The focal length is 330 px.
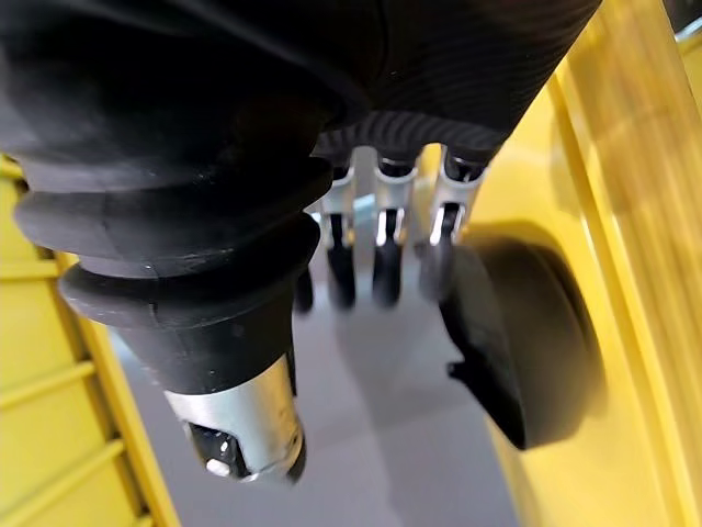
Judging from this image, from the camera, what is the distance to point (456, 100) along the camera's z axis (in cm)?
7.7

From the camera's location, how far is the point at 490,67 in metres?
0.068

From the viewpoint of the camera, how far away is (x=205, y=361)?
7.6 centimetres

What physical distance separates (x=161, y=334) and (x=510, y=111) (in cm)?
9.6

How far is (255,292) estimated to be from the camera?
2.64 inches

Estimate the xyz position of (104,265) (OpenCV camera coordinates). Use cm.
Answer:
(-4.4, -0.2, 6.2)

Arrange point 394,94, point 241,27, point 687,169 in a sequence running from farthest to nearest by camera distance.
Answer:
point 687,169 > point 394,94 > point 241,27

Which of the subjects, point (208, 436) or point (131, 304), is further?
point (208, 436)

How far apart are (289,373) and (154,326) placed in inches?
1.88

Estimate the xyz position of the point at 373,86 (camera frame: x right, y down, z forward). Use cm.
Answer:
(0.7, -3.9, 6.8)

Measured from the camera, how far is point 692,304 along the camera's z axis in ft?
0.567

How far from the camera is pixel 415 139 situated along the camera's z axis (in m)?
0.092

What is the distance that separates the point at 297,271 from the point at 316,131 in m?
0.030

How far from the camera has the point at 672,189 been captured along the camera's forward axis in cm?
16.7

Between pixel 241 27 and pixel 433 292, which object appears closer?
pixel 241 27

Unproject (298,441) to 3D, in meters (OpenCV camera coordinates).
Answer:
(-0.014, 0.056, 0.112)

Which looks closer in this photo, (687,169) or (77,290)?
(77,290)

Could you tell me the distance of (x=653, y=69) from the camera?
0.157m

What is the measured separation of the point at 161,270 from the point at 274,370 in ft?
0.136

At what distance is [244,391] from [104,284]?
0.042 m

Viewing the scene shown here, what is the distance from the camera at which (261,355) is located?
8.3 centimetres

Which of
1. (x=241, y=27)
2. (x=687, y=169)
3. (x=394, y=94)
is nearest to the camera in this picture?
(x=241, y=27)
